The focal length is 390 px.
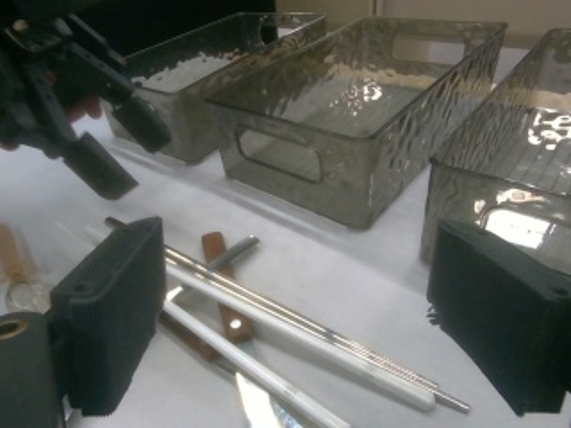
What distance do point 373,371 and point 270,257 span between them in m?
0.105

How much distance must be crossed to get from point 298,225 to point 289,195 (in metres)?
0.029

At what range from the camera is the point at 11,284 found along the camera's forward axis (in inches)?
10.63

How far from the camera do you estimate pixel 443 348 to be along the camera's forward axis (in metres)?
0.211

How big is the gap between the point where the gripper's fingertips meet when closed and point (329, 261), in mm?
160

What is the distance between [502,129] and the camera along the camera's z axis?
323mm

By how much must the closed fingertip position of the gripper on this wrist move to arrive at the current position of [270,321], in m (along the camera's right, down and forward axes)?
(-0.011, 0.056, 0.113)

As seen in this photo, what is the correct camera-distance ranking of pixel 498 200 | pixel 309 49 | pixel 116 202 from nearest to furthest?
pixel 498 200 → pixel 116 202 → pixel 309 49

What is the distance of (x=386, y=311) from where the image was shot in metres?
0.232

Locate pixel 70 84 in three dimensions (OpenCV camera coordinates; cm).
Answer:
(-14.4, -8.6, 24.9)

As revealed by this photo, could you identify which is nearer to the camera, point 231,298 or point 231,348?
point 231,348

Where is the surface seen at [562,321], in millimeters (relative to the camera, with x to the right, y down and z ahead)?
(45, 18, 66)

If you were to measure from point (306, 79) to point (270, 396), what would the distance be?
32.3cm

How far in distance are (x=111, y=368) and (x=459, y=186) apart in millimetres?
191

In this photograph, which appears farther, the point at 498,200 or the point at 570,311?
the point at 498,200

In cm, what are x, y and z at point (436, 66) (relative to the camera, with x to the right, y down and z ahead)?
(16.8, -16.5, 44.4)

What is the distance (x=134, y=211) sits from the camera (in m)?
0.336

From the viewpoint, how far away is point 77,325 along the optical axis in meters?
0.059

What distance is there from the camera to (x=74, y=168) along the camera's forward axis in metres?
0.220

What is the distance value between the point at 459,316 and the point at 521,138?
1.116 ft

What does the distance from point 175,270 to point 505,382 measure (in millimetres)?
216

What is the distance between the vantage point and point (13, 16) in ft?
0.632

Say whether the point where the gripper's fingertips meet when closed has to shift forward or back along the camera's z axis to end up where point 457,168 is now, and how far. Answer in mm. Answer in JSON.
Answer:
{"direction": "forward", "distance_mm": 90}

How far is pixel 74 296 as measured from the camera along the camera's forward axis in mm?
59

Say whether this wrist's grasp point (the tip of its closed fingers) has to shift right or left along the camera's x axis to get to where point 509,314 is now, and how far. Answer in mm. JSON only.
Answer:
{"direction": "right", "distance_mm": 39}

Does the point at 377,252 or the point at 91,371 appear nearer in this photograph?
the point at 91,371

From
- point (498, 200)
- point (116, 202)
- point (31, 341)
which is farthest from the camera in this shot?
point (116, 202)
